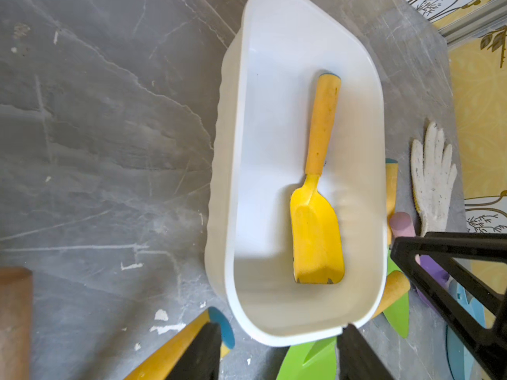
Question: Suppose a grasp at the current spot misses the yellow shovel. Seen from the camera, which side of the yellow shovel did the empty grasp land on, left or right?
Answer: left

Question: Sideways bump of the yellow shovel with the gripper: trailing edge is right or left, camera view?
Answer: left

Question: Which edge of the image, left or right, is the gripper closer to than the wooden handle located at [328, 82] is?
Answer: left

